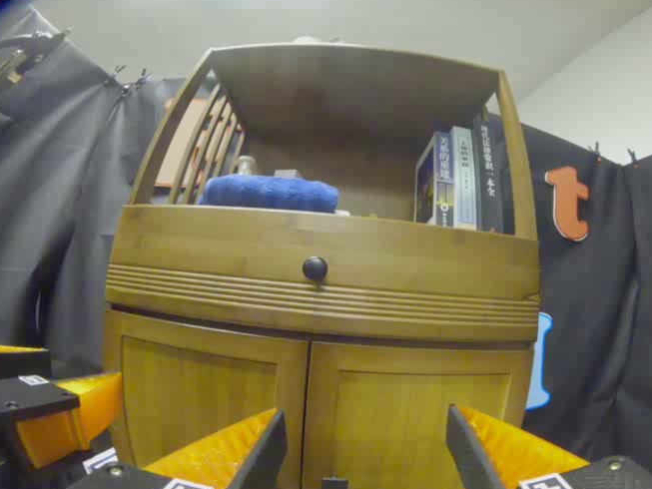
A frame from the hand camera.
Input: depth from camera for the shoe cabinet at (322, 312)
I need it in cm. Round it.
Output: about 31 centimeters
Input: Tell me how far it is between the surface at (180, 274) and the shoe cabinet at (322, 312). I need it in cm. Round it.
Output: about 16 centimeters
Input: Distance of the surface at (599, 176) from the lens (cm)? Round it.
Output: about 84 centimeters
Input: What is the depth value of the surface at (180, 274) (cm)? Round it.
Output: about 32 centimeters
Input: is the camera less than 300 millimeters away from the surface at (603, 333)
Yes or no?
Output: no
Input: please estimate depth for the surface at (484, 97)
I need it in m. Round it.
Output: about 0.55 meters
